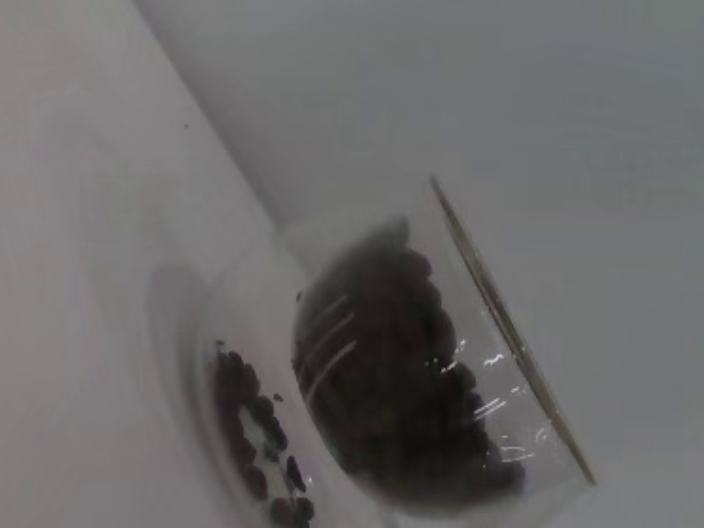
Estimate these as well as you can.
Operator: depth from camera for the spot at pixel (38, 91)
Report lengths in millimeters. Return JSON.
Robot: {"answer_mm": 287}
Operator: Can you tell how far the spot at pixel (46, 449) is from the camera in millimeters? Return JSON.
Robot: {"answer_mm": 193}
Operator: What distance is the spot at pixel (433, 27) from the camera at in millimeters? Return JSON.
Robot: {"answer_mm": 491}
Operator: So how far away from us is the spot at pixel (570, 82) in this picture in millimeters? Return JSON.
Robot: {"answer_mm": 510}
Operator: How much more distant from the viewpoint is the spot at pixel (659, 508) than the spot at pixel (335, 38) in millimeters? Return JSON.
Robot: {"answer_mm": 138}
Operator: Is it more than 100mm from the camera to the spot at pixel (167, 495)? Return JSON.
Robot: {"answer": true}
